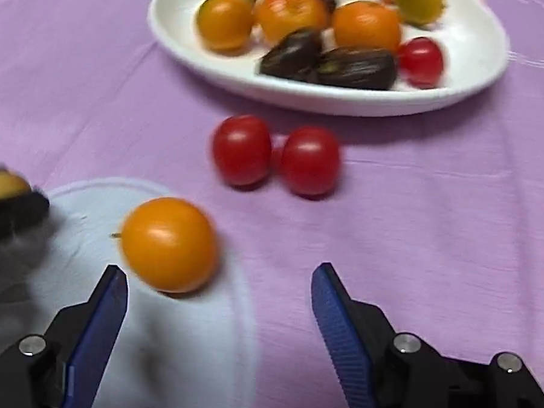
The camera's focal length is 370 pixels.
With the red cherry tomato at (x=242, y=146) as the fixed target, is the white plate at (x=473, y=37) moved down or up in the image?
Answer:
Down.
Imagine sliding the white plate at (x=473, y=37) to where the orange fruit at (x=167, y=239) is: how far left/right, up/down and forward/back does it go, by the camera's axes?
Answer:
Left by 20.5cm, down by 12.5cm, back by 8.7cm.
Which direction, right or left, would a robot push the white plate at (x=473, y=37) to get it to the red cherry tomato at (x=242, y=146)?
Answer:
Left.
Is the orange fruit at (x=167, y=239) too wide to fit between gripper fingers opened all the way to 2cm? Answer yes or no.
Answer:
Yes.
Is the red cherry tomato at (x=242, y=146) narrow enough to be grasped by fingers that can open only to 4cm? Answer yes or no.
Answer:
Yes.
